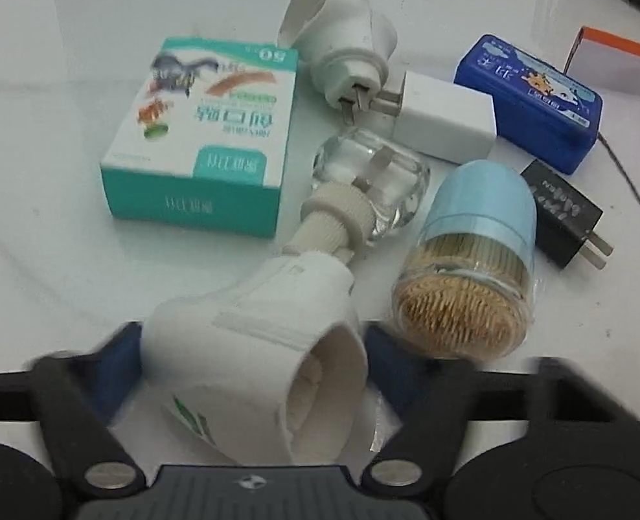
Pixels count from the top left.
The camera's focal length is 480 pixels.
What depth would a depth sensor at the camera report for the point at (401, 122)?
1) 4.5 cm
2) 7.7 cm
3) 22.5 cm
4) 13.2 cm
3
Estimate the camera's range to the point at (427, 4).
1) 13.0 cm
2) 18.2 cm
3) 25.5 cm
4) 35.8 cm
4
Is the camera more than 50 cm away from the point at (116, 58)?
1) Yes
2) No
2
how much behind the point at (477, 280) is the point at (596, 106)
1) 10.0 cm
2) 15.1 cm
1
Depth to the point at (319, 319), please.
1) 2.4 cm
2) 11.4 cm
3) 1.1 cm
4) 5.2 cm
2
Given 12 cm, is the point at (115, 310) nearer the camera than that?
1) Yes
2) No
2
